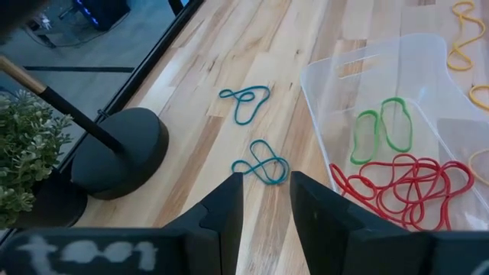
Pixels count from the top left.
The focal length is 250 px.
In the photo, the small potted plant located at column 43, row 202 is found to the left of the gripper.
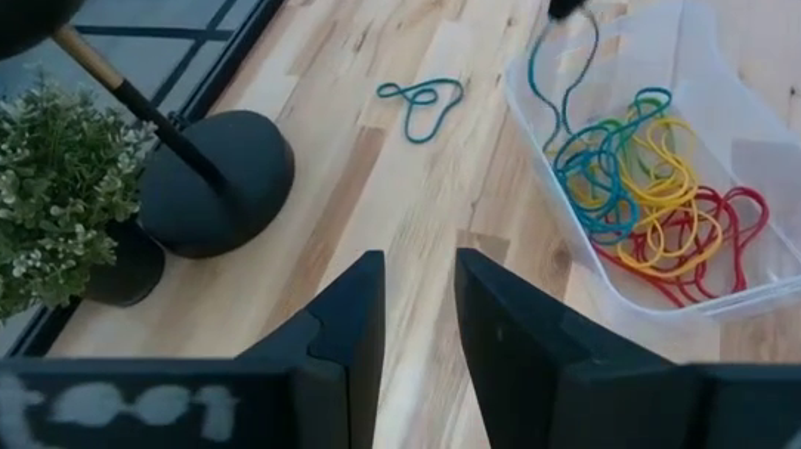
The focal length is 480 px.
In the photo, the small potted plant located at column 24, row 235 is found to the left of the gripper.
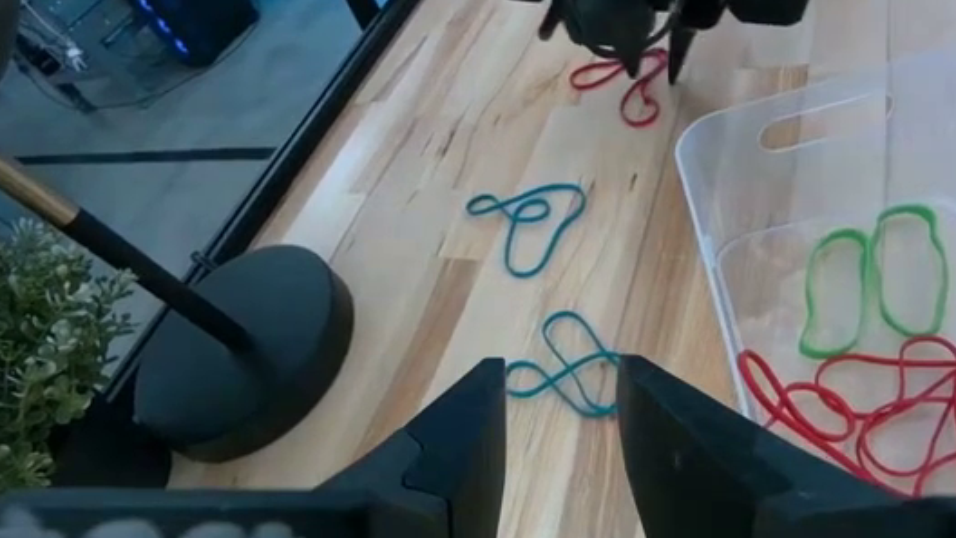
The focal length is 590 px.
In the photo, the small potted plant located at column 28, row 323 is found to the left of the gripper.
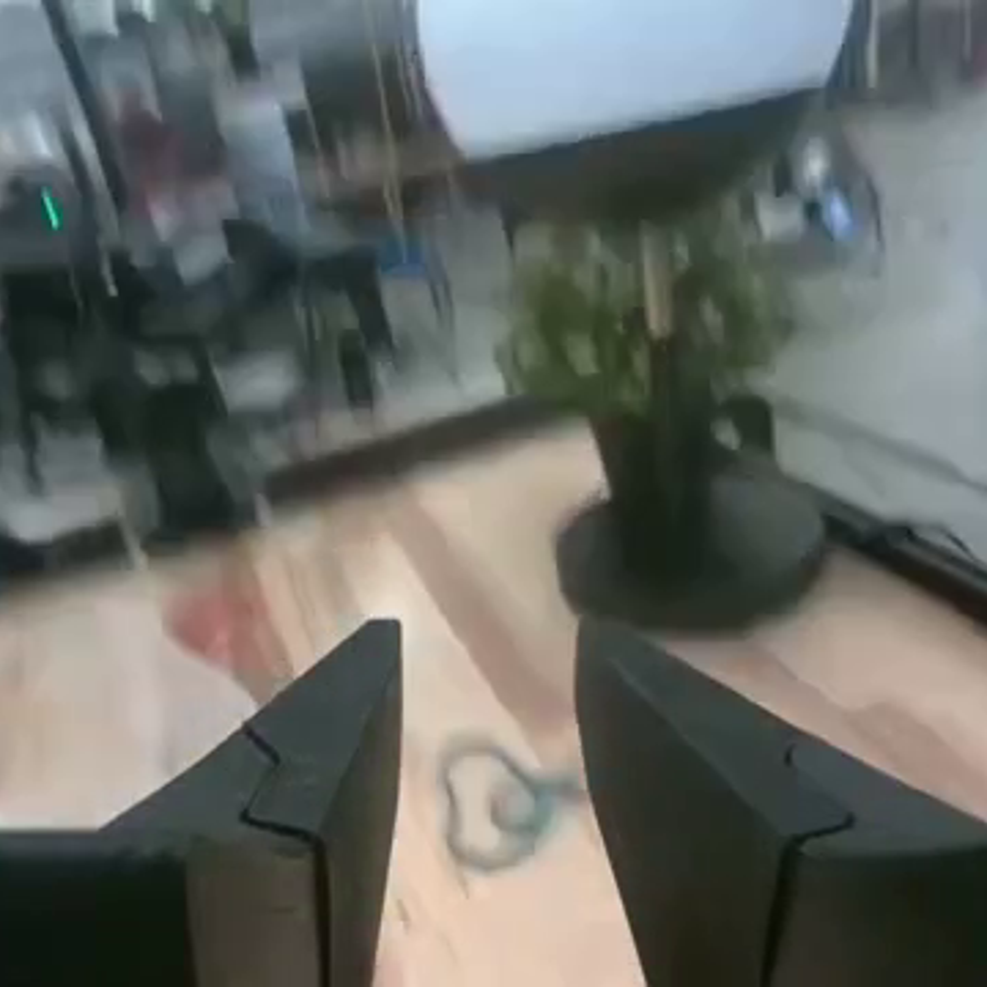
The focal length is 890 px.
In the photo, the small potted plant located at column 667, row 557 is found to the right of the gripper.
